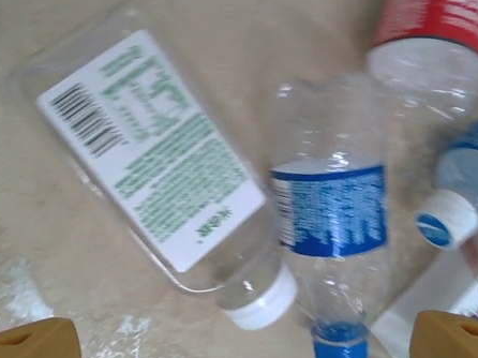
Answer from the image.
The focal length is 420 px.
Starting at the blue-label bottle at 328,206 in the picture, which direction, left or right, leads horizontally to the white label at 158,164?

left

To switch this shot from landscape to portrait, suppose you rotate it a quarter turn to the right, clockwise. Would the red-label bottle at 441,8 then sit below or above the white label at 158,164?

below

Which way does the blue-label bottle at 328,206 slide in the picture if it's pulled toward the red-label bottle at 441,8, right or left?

right

